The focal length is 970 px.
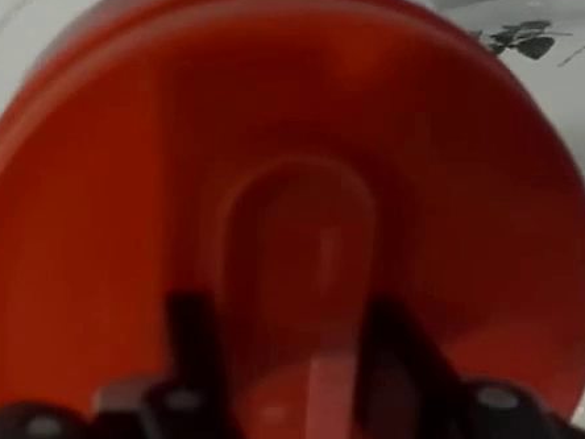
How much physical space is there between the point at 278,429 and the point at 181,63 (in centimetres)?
6.3

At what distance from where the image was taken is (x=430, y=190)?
163mm

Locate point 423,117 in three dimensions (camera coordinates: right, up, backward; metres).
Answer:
(0.020, 0.016, -0.157)

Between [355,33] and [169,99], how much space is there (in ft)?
0.096

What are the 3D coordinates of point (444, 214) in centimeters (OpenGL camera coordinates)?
(2.4, 0.1, -16.5)

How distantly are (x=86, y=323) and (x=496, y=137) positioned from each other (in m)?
0.072

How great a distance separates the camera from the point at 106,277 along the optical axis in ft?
0.515

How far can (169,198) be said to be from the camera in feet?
0.504

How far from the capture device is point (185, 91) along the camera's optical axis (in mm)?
147

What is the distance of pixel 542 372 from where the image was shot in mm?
183

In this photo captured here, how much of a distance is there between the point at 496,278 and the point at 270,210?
1.75 inches

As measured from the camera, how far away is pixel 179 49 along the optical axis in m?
0.144

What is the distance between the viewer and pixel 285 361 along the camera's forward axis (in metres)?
0.160

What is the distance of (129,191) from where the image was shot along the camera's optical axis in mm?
152

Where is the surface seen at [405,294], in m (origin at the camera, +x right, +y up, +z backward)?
(0.018, -0.013, -0.170)

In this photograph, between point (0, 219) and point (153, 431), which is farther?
point (0, 219)

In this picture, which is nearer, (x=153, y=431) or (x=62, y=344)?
(x=153, y=431)

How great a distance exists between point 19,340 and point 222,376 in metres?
0.042

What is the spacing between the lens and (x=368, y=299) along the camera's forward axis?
15.9 cm

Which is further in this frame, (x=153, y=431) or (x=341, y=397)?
(x=341, y=397)

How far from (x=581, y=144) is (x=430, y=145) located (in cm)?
35.8
